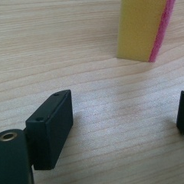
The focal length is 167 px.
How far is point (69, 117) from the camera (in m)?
0.087
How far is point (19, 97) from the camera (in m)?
0.115
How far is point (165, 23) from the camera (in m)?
0.099
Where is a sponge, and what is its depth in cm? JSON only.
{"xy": [144, 29], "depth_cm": 10.6}
